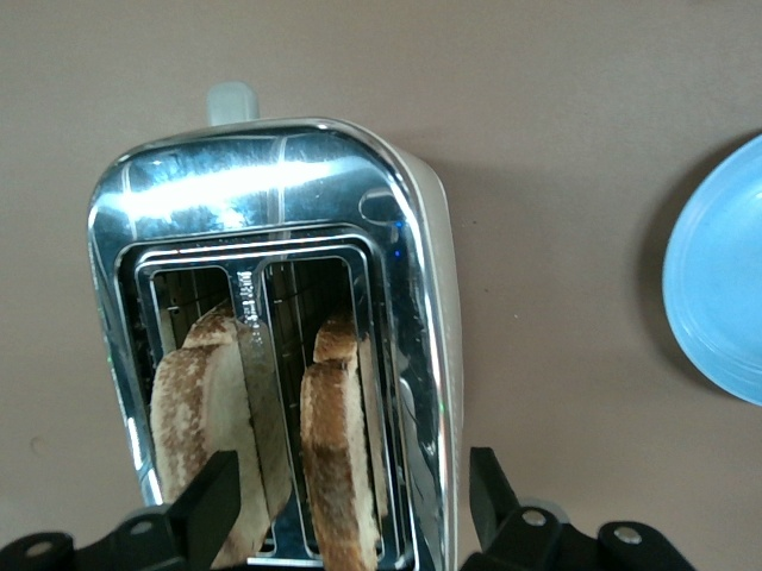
Along the gripper's own axes, the blue plate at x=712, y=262 is offset from the fingertips by 23.7 cm right, 6.8 cm up and 15.9 cm forward.
With respect to the fingers, the toaster is located on the left.
In tool coordinates, the vertical delta from the gripper's pointing axis to the toaster is 8.8 cm up.
Looking down the gripper's axis, the fingertips are behind the toaster by 2.2 cm.
